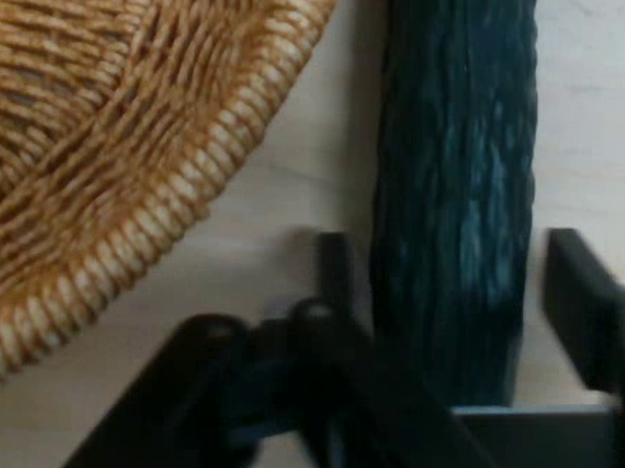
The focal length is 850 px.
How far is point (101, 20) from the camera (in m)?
0.211
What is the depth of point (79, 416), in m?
0.202
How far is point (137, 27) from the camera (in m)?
0.210
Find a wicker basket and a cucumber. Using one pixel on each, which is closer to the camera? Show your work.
Wicker basket: at (71, 108), depth ≈ 20.7 cm
Cucumber: at (460, 123), depth ≈ 18.4 cm
Comparison: 18.4 < 20.7
Closer: cucumber
